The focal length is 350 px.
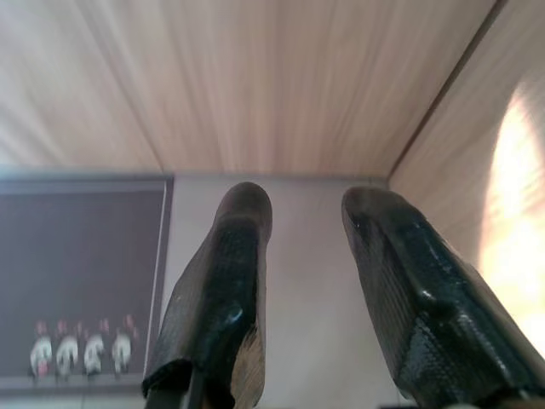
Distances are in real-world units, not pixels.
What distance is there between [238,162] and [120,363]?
478 mm

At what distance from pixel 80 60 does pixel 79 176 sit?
14.76 inches

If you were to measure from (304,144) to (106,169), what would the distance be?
50.0 centimetres

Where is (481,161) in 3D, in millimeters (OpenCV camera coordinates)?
(282, -53, 463)

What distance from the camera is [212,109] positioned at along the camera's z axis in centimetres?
63.9

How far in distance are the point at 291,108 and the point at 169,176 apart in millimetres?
372

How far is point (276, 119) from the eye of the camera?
657 mm

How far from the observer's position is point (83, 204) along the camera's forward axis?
2.667 feet

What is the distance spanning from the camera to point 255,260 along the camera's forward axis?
6.2 centimetres

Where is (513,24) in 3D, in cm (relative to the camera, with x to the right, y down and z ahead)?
(28.3, -20.8, 40.6)

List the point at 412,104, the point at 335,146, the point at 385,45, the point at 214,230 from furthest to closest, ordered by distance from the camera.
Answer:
1. the point at 335,146
2. the point at 412,104
3. the point at 385,45
4. the point at 214,230

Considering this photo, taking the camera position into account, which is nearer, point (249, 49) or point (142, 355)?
point (249, 49)

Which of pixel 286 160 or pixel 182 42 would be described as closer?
pixel 182 42

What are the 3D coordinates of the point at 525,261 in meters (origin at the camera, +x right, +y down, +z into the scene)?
(0.278, 0.066, 0.377)

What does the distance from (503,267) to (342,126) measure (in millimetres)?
367

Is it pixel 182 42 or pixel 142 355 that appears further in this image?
pixel 142 355

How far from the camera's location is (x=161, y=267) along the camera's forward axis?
29.23 inches

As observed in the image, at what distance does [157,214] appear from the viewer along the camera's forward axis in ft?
2.61

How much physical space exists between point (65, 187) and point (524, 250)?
0.91m

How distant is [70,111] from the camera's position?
0.67 meters

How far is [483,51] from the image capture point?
0.46 meters

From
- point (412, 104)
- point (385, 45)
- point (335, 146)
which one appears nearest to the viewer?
point (385, 45)

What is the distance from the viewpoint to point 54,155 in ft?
2.72
